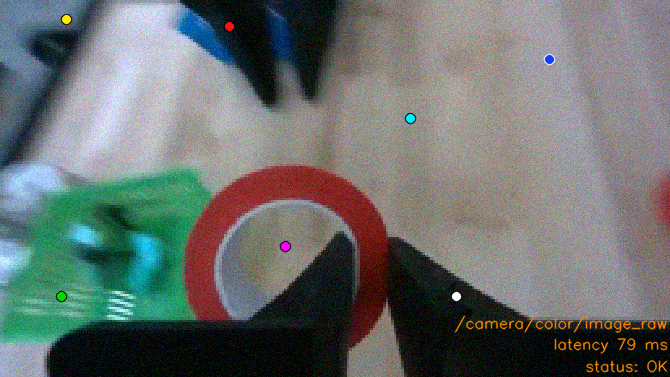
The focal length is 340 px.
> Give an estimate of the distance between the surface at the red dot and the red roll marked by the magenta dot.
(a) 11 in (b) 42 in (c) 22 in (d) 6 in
d
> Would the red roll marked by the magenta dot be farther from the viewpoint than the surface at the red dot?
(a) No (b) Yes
b
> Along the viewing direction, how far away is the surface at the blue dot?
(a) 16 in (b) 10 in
b
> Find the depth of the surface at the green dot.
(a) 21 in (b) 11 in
b
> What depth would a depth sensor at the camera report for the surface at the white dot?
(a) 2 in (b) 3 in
b
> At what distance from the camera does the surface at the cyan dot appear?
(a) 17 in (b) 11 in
b
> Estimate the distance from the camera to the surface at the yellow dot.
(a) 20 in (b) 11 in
a
